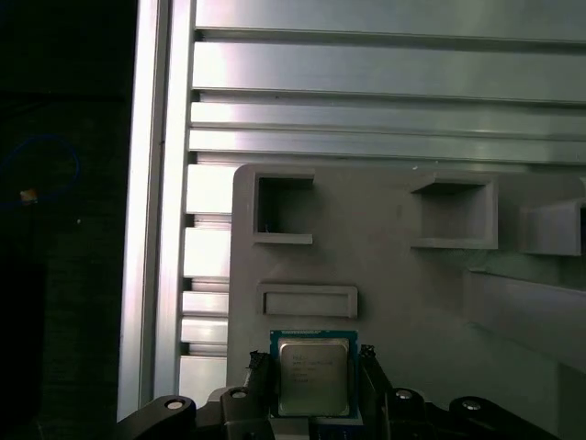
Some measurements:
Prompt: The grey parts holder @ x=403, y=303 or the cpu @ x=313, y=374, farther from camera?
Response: the grey parts holder

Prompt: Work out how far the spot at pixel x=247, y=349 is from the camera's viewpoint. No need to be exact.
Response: 0.22 meters

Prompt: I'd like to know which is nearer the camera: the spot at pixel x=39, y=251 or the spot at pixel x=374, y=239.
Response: the spot at pixel x=374, y=239

